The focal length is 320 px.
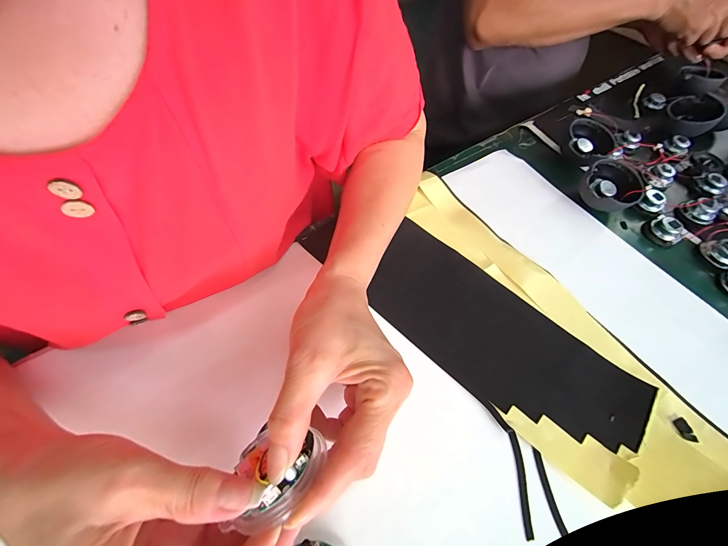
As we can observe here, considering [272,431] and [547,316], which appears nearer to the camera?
[272,431]

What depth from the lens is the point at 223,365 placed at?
264 mm

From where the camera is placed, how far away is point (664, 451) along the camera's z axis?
0.238 m

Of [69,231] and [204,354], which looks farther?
[204,354]

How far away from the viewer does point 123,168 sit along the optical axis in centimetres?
15.7

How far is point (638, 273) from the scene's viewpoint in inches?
13.95

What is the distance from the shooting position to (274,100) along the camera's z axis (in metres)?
0.190

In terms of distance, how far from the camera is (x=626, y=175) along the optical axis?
36.3 centimetres

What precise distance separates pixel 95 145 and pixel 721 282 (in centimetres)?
53.8

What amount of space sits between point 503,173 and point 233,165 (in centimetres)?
35.3

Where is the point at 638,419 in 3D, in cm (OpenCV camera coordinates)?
(21.1, 11.3, 24.3)

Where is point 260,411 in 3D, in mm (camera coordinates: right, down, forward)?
(-82, 108, 247)

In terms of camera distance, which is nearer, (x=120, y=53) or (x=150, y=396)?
(x=120, y=53)

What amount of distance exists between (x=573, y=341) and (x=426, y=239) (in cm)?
16.4

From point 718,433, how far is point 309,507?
1.055 ft

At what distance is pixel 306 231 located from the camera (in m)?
0.333

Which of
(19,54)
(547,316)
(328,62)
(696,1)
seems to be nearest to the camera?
(19,54)

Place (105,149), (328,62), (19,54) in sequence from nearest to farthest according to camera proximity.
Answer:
(19,54), (105,149), (328,62)

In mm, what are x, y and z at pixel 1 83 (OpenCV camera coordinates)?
(-145, -75, 126)

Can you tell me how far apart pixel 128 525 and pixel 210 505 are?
3.4 cm

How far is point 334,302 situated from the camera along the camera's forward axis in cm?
20.0

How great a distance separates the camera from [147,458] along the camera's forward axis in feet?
0.489
